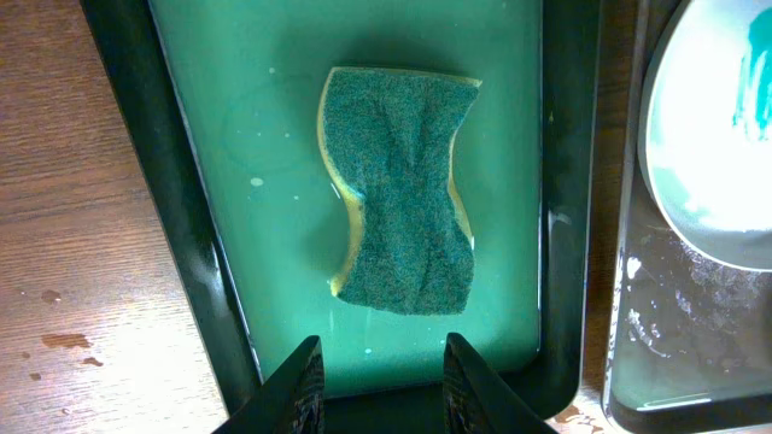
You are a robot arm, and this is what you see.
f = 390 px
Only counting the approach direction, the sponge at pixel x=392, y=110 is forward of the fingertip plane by 0.101 meters.
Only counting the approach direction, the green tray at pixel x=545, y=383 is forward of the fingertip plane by 0.093 meters.
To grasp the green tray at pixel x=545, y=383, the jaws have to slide right.
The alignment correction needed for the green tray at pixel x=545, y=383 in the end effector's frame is 0.095 meters right and 0.117 meters down.
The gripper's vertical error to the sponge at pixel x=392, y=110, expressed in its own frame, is 0.040 meters up.
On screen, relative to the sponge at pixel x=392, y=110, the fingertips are lower.
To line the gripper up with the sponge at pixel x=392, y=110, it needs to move 0.003 meters right.
